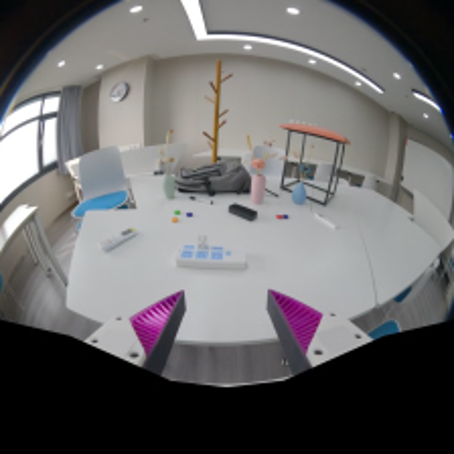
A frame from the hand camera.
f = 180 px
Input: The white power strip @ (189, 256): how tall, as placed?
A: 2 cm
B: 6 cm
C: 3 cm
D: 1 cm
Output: C: 3 cm
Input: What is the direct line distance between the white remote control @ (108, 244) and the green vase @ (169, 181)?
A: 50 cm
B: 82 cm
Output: A: 50 cm
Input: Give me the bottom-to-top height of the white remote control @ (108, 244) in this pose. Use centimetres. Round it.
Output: 3 cm
